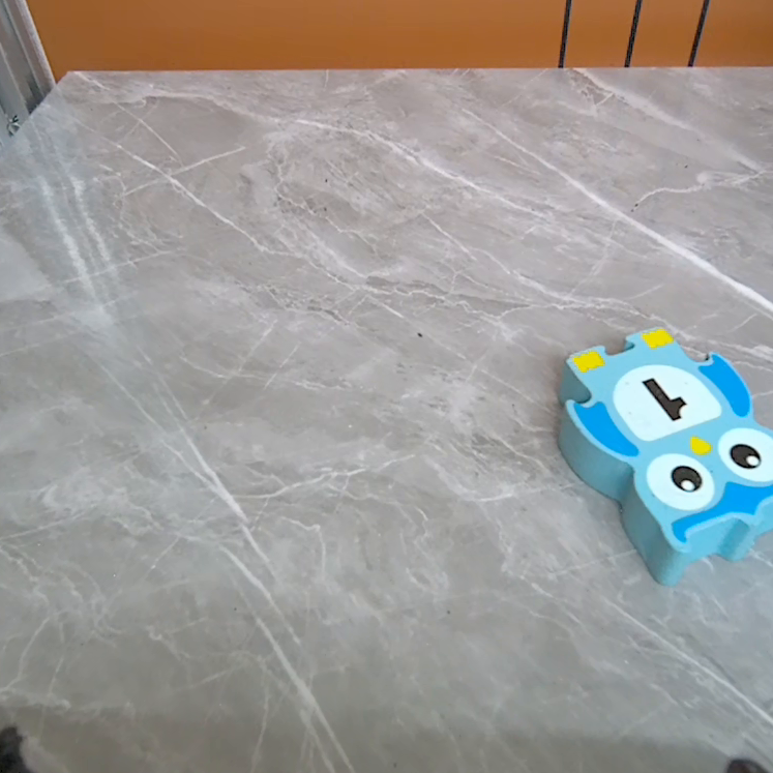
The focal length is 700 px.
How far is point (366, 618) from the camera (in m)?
0.19
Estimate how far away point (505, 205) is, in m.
0.31
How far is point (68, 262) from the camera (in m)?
0.30
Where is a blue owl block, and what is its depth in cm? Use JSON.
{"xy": [667, 444], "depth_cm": 19.7}
